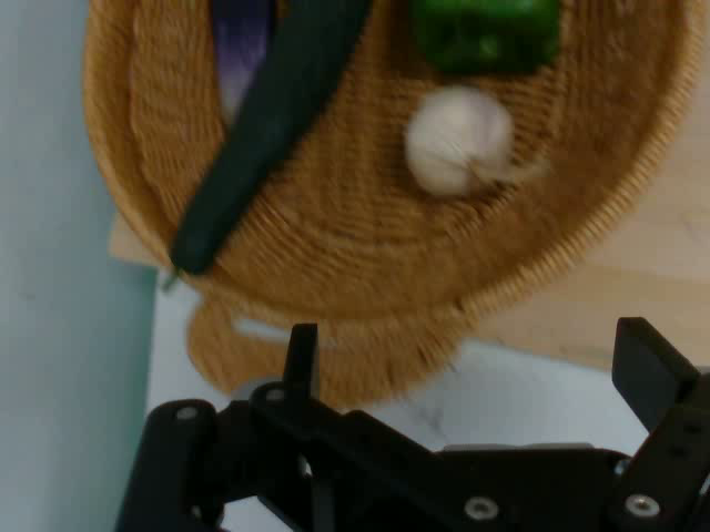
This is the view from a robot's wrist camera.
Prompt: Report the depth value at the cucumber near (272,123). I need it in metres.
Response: Approx. 0.294 m.

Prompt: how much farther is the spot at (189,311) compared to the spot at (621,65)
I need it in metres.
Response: Approx. 0.111 m.

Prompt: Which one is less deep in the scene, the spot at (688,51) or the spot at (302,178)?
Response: The spot at (688,51).

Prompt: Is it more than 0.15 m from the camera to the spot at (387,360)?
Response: Yes.

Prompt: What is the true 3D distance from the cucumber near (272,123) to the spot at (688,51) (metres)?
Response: Approx. 0.165 m.

